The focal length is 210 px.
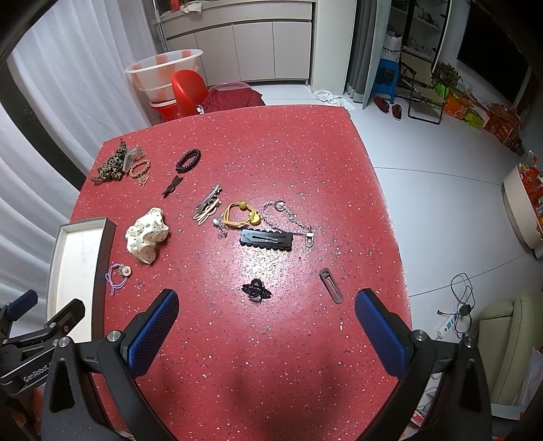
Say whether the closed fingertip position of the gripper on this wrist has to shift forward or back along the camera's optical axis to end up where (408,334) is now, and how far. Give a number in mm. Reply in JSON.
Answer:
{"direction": "back", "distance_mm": 65}

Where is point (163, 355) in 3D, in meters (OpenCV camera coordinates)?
(-0.160, 0.193, 0.258)

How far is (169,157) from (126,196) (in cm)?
13.2

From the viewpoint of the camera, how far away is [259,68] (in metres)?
1.284

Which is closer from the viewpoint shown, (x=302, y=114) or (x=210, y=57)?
(x=302, y=114)

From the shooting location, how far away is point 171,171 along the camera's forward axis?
40.2 centimetres

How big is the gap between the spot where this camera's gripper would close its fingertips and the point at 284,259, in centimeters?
18.5

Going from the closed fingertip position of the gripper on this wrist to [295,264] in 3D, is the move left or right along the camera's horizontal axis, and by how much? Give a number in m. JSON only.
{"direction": "right", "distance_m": 0.044}

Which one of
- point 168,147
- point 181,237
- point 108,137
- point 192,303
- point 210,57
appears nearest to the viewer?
point 192,303

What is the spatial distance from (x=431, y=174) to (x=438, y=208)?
27.8 centimetres

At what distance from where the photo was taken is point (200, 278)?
1.008 ft

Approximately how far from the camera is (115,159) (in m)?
0.392

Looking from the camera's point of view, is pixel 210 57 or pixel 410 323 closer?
pixel 410 323

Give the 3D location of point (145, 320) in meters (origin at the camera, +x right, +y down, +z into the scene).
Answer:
(-0.054, 0.040, 0.077)

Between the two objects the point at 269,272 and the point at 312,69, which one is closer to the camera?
the point at 269,272

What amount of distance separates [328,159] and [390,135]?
49.83 inches

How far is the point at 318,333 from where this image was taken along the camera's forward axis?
0.871 ft

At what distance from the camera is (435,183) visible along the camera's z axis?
1.030m

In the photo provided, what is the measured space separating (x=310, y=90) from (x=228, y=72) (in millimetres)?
687

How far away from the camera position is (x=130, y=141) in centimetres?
47.6

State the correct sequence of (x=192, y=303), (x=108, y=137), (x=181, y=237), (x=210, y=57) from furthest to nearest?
(x=210, y=57) → (x=108, y=137) → (x=181, y=237) → (x=192, y=303)

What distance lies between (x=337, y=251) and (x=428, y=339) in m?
0.259

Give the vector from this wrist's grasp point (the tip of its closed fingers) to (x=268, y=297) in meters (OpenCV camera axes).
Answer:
(0.003, 0.056, 0.159)

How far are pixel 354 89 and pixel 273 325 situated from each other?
1735 mm

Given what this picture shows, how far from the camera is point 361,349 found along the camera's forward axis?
0.249 meters

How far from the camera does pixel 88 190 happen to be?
0.414m

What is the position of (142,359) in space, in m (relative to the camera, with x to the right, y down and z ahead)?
(-0.052, 0.053, 0.065)
